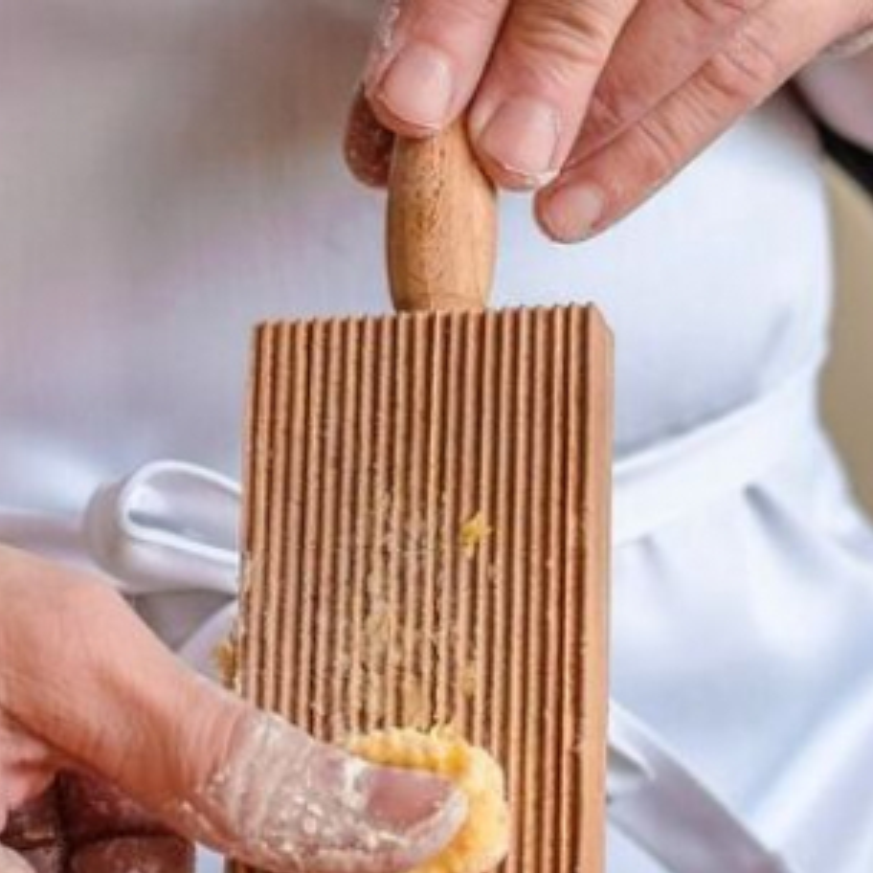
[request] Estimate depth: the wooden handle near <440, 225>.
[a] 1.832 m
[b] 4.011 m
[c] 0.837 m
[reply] [c]
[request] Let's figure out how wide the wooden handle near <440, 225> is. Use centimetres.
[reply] 1.9 cm
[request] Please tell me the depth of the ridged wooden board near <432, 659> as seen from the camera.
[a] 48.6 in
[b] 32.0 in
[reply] [b]
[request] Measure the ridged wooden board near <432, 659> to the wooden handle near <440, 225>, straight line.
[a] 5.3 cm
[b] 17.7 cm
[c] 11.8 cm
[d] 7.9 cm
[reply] [d]
